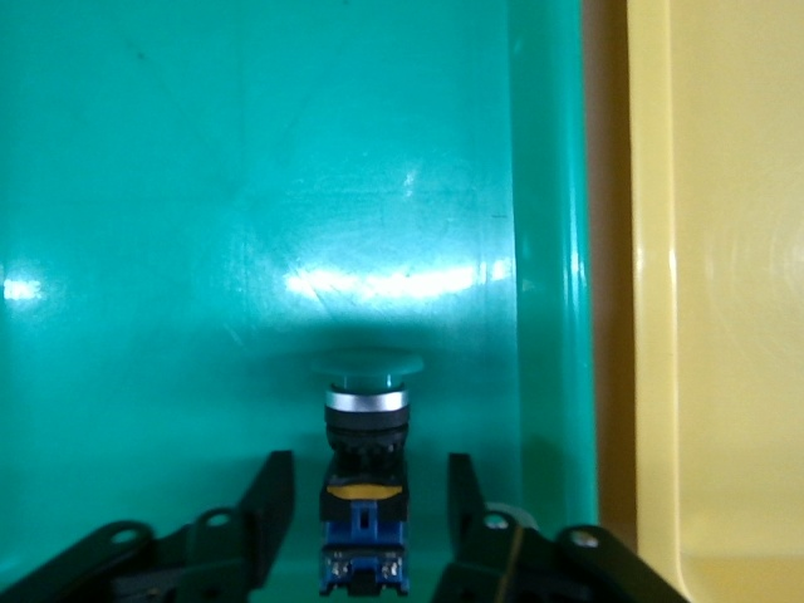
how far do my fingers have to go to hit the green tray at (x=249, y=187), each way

5.0 centimetres left, 10.1 centimetres up, 3.8 centimetres forward

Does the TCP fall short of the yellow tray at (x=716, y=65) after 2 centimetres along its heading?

yes

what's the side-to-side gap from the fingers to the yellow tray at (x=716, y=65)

13.5 centimetres right

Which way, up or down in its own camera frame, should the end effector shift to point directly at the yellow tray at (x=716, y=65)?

up

